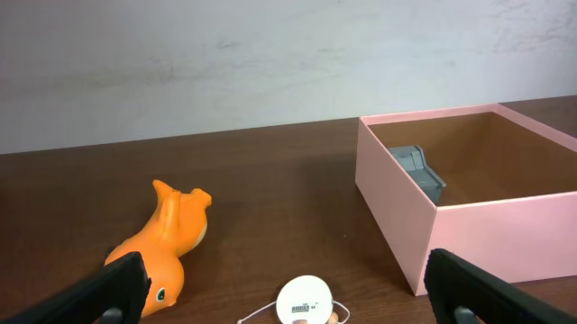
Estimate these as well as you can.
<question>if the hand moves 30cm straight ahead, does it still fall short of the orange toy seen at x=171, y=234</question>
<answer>no</answer>
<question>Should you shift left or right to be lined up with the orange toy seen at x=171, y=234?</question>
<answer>left</answer>
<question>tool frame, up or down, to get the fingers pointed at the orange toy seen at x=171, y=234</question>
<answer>down</answer>
